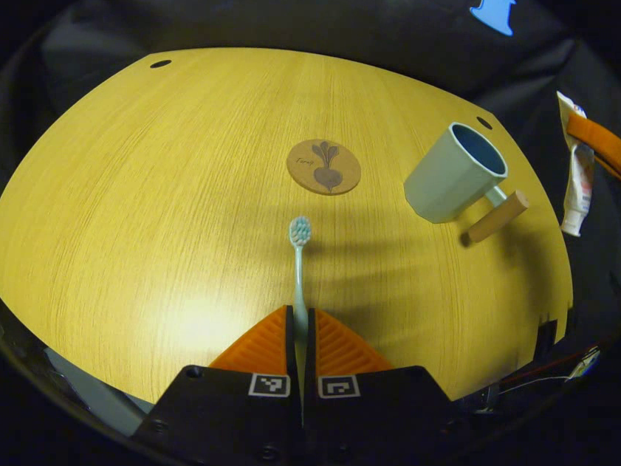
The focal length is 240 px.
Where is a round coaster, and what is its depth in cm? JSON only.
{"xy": [322, 162], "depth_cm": 24.6}
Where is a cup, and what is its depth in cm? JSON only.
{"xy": [460, 173], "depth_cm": 16.7}
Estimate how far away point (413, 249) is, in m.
0.207
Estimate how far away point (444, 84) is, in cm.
49.4
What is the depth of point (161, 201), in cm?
18.9
